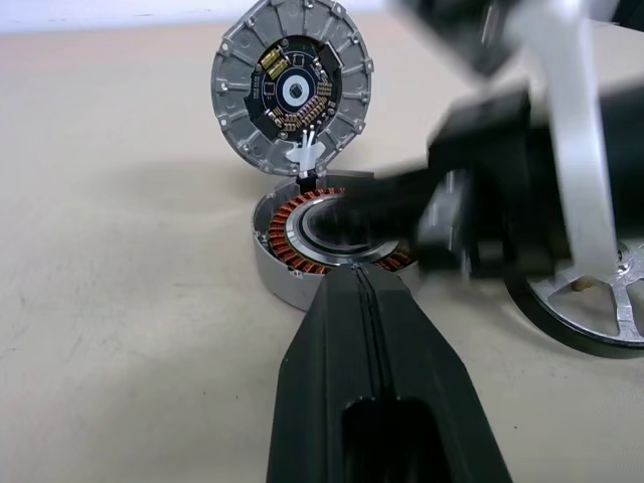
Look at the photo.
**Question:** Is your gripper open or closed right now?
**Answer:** It looks closed, with the fingers pressed together.

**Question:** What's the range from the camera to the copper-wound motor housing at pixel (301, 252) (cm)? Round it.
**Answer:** 19 centimetres

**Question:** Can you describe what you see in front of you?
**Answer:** I see a pale work surface with an opened motor on it, its round metal housing holding a ring of copper windings and its cover raised to show a circuit board. A spoked wheel-like part with a dark rim lies off to the right. My dark gripper is in the foreground, and blurry black and silver parts block some of the view.

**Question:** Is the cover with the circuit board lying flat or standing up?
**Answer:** It is standing up behind the housing.

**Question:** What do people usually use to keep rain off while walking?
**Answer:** An umbrella

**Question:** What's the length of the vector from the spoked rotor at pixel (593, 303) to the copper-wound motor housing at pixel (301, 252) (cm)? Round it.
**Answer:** 14 centimetres

